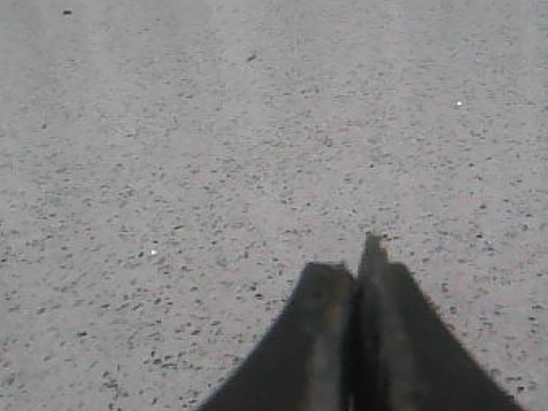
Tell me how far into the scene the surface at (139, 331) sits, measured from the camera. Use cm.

Approximately 24.7 cm

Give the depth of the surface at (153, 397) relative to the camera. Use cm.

Approximately 22.3 cm

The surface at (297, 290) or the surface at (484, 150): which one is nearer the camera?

The surface at (297, 290)

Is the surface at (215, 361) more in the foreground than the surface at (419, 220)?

Yes

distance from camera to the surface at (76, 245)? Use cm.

Approximately 29.5 cm

